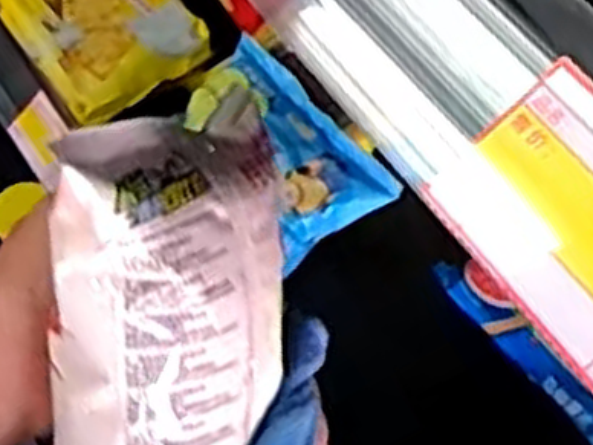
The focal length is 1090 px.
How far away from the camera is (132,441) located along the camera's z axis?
1.189 feet

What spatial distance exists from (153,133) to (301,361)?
0.106 m

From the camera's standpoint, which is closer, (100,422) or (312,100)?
(100,422)

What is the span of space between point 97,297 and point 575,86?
0.611ft

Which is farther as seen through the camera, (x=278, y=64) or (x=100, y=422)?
(x=278, y=64)

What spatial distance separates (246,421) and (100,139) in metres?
0.113

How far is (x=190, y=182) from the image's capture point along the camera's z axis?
0.362m

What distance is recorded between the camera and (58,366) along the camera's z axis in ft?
1.217

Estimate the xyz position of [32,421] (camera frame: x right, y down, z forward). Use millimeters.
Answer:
(-97, 74, 399)

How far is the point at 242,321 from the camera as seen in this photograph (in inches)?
14.66

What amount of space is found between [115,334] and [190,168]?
0.061m

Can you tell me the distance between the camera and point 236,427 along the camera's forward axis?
38.1cm

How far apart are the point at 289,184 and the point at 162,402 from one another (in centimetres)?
23.0

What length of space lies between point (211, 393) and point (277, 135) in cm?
23.9

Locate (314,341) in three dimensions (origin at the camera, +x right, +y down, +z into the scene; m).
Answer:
(0.005, 0.044, 0.421)

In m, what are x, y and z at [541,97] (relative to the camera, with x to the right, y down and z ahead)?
(0.046, -0.024, 0.215)

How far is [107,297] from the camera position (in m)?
0.347

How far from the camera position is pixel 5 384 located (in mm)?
393

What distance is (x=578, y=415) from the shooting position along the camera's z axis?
0.579 metres

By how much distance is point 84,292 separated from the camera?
1.155ft
